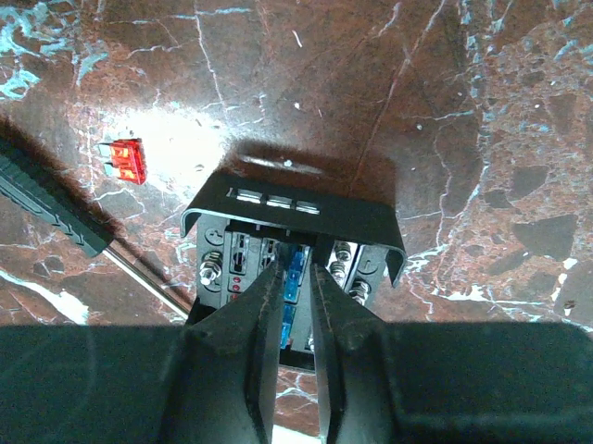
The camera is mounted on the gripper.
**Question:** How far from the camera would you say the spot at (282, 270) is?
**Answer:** Roughly 0.143 m from the viewpoint.

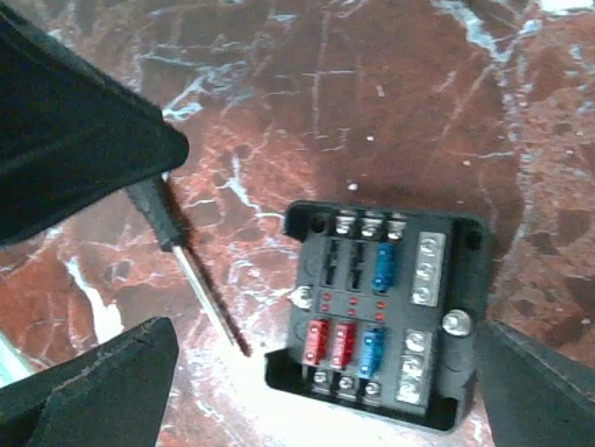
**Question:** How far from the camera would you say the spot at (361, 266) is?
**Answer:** Roughly 0.228 m from the viewpoint.

